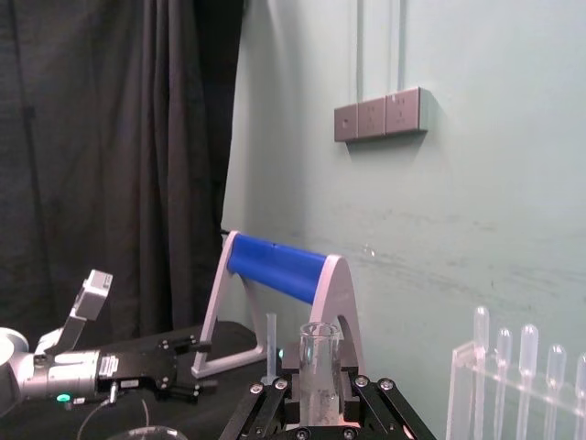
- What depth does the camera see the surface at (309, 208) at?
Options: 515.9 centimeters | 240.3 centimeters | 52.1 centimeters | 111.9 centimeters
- 111.9 centimeters
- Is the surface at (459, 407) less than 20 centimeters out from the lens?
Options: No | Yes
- No
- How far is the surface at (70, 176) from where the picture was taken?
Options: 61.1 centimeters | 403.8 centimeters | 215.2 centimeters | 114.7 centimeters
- 114.7 centimeters
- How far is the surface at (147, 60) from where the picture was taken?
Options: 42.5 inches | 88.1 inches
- 42.5 inches
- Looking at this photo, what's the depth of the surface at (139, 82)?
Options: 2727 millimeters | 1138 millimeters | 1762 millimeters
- 1138 millimeters
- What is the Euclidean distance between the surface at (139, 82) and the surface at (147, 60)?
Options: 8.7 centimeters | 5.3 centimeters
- 8.7 centimeters
